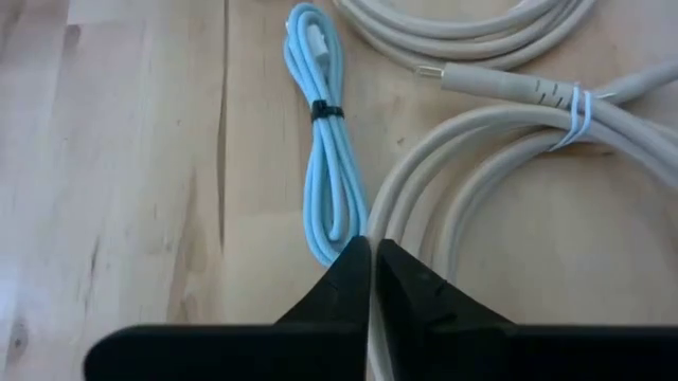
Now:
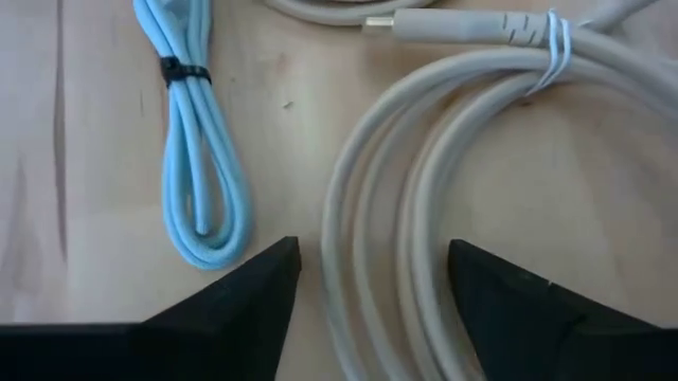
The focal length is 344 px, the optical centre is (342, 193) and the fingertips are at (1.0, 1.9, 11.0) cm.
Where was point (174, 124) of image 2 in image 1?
[317, 152]
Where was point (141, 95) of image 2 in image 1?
[283, 125]
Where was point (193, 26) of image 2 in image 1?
[333, 75]
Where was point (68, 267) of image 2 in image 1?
[224, 255]
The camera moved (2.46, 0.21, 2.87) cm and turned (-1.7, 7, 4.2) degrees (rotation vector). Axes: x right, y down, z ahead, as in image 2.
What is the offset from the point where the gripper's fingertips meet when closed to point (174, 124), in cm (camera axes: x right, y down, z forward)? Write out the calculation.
Match in image 1: (317, 152)
Lens distortion: small
Without the rotation = (317, 152) rotated by (1.7, -7, -4.2) degrees = (271, 144)
Parallax in x = 271 - 174 = 97 px
Pixels from centre = 271 - 342 = -71 px
Depth = (focal length * move right - pixels from centre * move ahead) / parallax = (344 * 2.46 - (-71) * 2.87) / 97 = (846.24 - (-203.77)) / 97 = 1050.01 / 97 = 10.8 cm
Right of the camera = (x - centre x) * depth / focal length = (174 - 342) * 10.8 / 344 = -5.3 cm
Down from the camera = (y - centre y) * depth / focal length = (124 - 193) * 10.8 / 344 = -2.2 cm
Offset = (right, down, depth) - fingertips = (-5.3, -2.2, 10.8) - (1.0, 1.9, 11.0) = (-6.3, -4.1, -0.2) cm
Between the fingers? no
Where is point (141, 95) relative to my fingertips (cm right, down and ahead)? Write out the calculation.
Match in image 1: (283, 125)
Lens distortion: small
Without the rotation = (283, 125) rotated by (1.7, -7, -4.2) degrees = (233, 118)
Parallax in x = 233 - 141 = 92 px
Pixels from centre = 233 - 342 = -109 px
Depth = (focal length * move right - pixels from centre * move ahead) / parallax = (344 * 2.46 - (-109) * 2.87) / 92 = (846.24 - (-312.83)) / 92 = 1159.07 / 92 = 12.6 cm
Right of the camera = (x - centre x) * depth / focal length = (141 - 342) * 12.6 / 344 = -7.4 cm
Down from the camera = (y - centre y) * depth / focal length = (95 - 193) * 12.6 / 344 = -3.6 cm
Offset = (right, down, depth) - fingertips = (-7.4, -3.6, 12.6) - (1.0, 1.9, 11.0) = (-8.4, -5.5, 1.6) cm
Between the fingers? no
